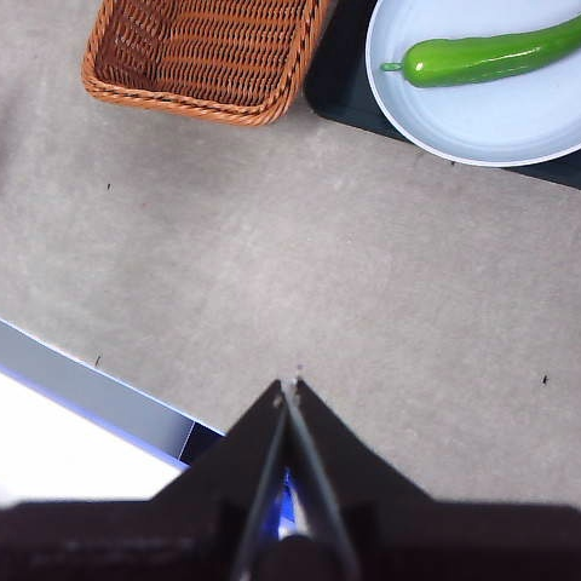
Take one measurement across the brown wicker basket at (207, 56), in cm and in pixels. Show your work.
Physical size: about 17.2 cm
Edges: (82, 63), (309, 63)
Size in pixels = 309 - 82 = 227 px
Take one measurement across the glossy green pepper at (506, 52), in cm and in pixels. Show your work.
Physical size: about 2.8 cm
Edges: (502, 34), (511, 75)
Size in pixels = sqrt((511 - 502)^2 + (75 - 34)^2) = 42 px
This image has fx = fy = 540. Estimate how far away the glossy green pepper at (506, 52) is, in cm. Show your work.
Depth = focal length * physical size / size in pixels = 540 * 2.8 / 42 = 36.0 cm
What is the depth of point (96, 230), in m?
0.49
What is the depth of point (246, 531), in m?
0.08
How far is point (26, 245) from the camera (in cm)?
50.8
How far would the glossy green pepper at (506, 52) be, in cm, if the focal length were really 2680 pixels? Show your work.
Depth = focal length * physical size / size in pixels = 2680 * 2.8 / 42 = 178.7 cm
